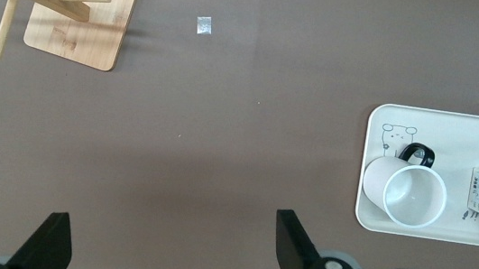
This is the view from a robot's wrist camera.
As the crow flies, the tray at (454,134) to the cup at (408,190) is 0.130 m.
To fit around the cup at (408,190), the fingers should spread 0.101 m.
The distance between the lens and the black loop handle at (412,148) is 0.570 m.
